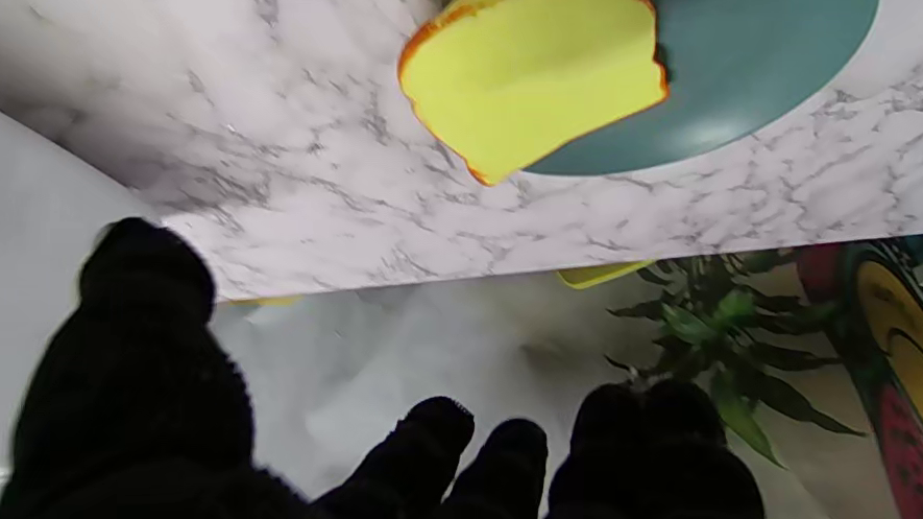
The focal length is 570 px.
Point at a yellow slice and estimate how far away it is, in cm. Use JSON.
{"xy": [531, 67], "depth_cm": 22.8}
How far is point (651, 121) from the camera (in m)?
0.311
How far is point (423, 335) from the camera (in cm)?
88.5
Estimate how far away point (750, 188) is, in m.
0.433
